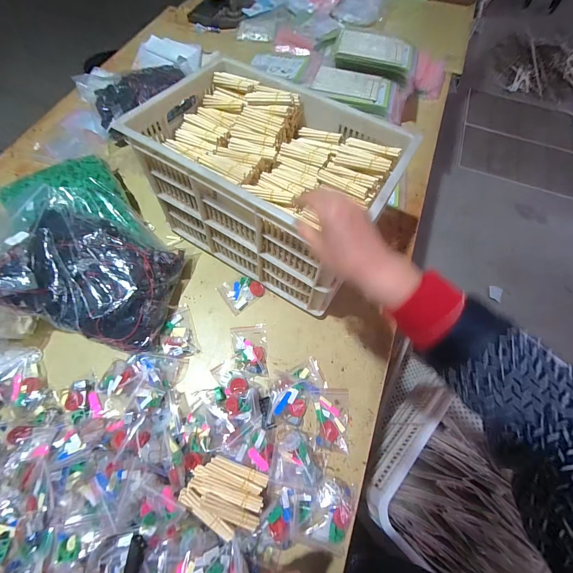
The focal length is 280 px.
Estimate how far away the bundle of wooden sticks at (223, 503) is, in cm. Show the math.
Endpoints: (180, 491), (259, 523)
Physical span ≈ 13.9 cm
Span in the image = √((259 − 180)² + (523 − 491)²) = 85 px
Distance = focal length × physical span / span in the image = 280 × 13.9 / 85 = 45.8 cm
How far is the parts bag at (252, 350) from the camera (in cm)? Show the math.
Endpoints: (256, 325), (256, 375)
Physical span ≈ 10.8 cm
Span in the image = 375 − 325 = 50 px
Distance = focal length × physical span / span in the image = 280 × 10.8 / 50 = 60.5 cm
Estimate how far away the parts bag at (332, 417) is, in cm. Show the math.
Endpoints: (330, 389), (332, 451)
Physical span ≈ 12.1 cm
Span in the image = √((332 − 330)² + (451 − 389)²) = 62 px
Distance = focal length × physical span / span in the image = 280 × 12.1 / 62 = 54.6 cm
